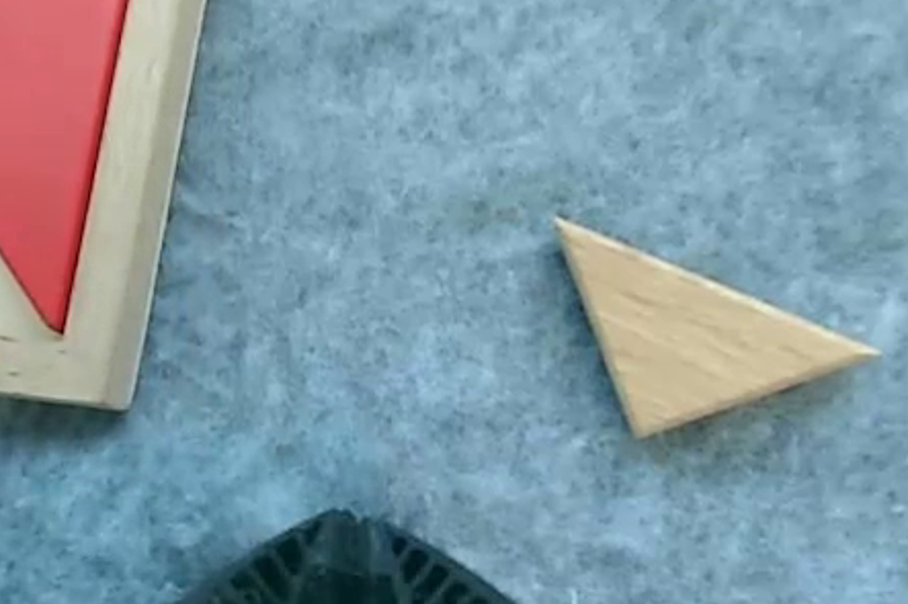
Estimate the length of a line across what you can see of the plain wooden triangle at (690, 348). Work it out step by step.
Physical size ≈ 2.3 cm
Edges: (655, 433), (718, 282)
Apparent size = √((718 - 655)² + (433 - 282)²) = 164 px
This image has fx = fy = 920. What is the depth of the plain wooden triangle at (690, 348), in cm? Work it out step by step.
Distance = focal length · physical size / apparent size = 920 · 2.3 / 164 = 12.9 cm
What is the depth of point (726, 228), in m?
0.136
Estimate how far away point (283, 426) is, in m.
0.144
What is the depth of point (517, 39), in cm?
14.8
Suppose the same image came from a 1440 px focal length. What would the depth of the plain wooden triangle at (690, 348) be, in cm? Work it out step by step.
Distance = focal length · physical size / apparent size = 1440 · 2.3 / 164 = 20.2 cm
